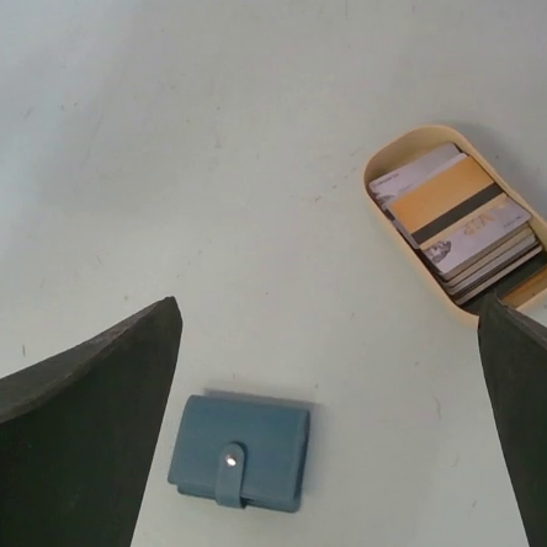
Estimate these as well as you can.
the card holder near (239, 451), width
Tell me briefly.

Just about 108 millimeters.

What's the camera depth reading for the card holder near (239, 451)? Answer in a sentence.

It's roughly 414 millimeters from the lens.

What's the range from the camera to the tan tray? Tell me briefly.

Somewhere near 486 millimeters.

